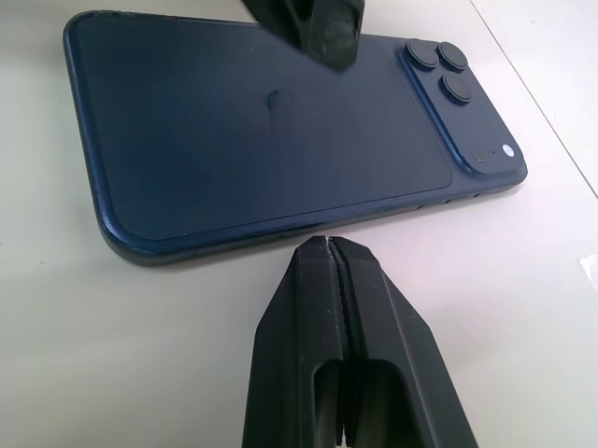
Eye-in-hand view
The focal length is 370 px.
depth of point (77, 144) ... 3.9 inches
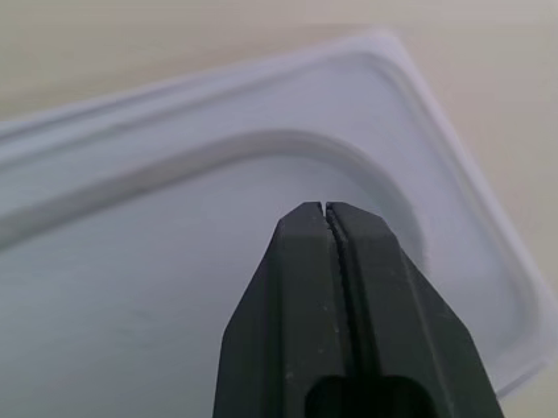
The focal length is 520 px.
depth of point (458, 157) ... 5.7 inches
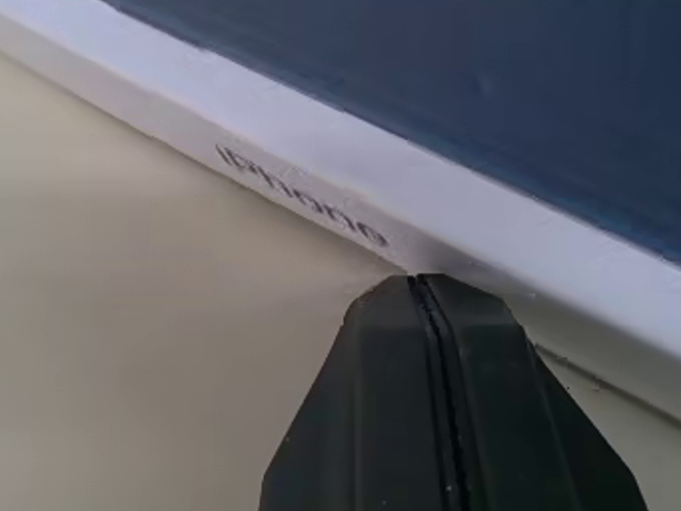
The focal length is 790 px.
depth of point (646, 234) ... 2.9 inches
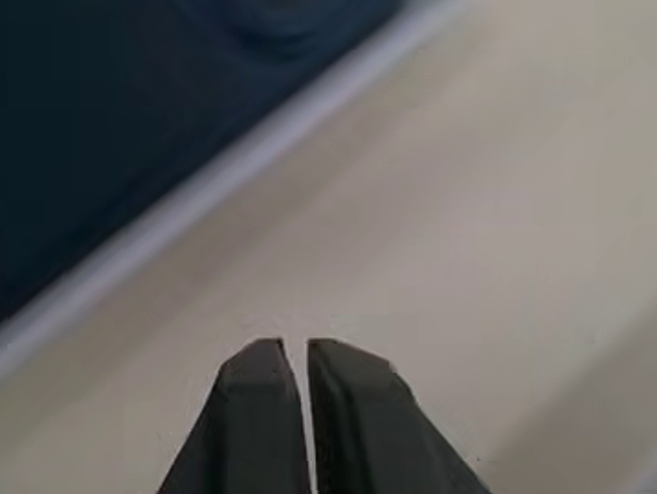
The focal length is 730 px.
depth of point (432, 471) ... 2.7 inches
